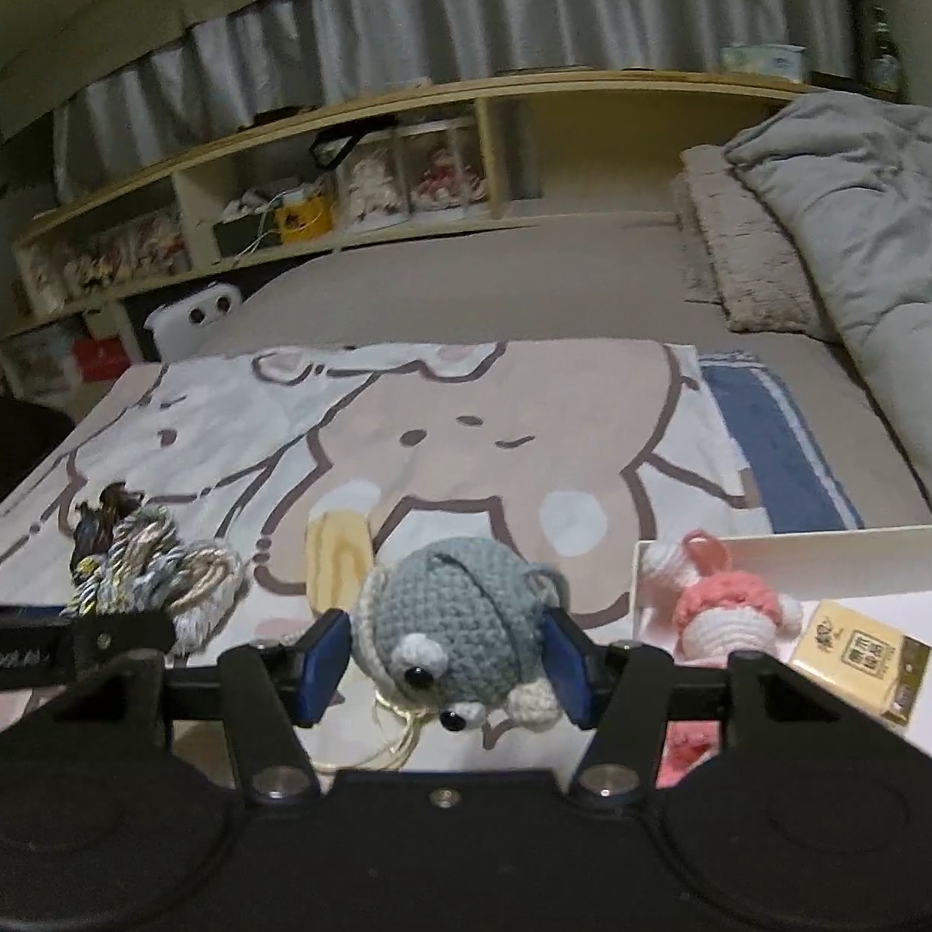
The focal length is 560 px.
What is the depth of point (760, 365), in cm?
49.0
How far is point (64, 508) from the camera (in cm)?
45.0
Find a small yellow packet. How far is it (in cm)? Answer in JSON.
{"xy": [866, 661], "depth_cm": 20.3}
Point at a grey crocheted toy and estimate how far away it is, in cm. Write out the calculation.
Location: (447, 626)
Edges: (459, 538), (459, 730)
Span in the image = 730 - 538 = 192 px
True span ≈ 4.6 cm
Depth = focal length * true span / span in the image = 560 * 4.6 / 192 = 13.4 cm
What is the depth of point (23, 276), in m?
1.221
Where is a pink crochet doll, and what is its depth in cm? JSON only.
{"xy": [728, 610], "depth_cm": 22.9}
